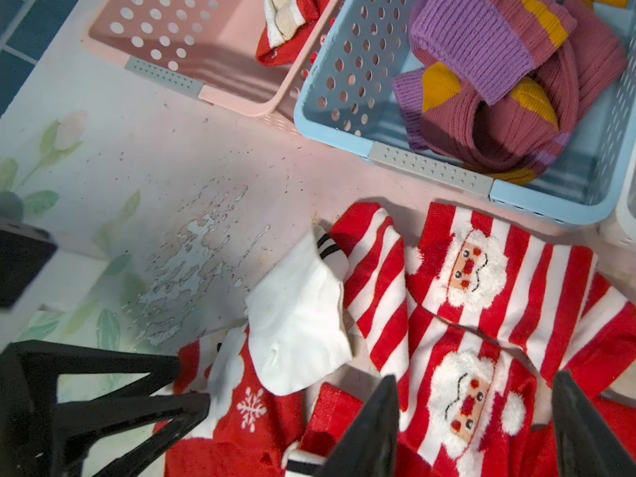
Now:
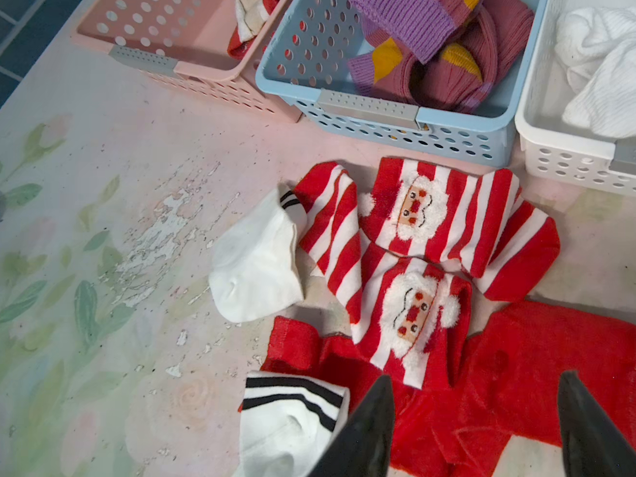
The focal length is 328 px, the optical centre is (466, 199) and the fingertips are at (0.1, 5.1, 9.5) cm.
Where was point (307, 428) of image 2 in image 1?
out of view
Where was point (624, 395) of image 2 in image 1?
out of view
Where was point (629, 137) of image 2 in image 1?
out of view
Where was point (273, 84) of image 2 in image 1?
[316, 129]
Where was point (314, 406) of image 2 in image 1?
out of view
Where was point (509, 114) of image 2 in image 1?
[607, 206]
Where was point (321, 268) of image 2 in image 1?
[362, 330]
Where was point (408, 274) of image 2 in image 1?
[462, 354]
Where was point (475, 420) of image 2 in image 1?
out of view
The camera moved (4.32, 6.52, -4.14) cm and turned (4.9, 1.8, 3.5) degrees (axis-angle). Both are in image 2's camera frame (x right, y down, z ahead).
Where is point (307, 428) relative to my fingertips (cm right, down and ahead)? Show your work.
In image 1: out of view, so can't triangulate
Estimated depth ≈ 23.5 cm
Right of the camera ≈ -11.5 cm
Down from the camera ≈ 15.3 cm
From the fingertips = (right, down, depth) - fingertips = (-11.5, 15.3, 23.5) - (0.1, 5.1, 9.5) = (-11.6, 10.2, 14.0) cm
Between the fingers? no
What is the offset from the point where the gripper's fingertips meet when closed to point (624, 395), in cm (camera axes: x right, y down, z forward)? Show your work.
In image 1: out of view, so can't triangulate
Estimated depth ≈ 21.9 cm
Right of the camera ≈ 10.5 cm
Down from the camera ≈ 12.2 cm
From the fingertips = (right, down, depth) - fingertips = (10.5, 12.2, 21.9) - (0.1, 5.1, 9.5) = (10.4, 7.1, 12.4) cm
Between the fingers? no
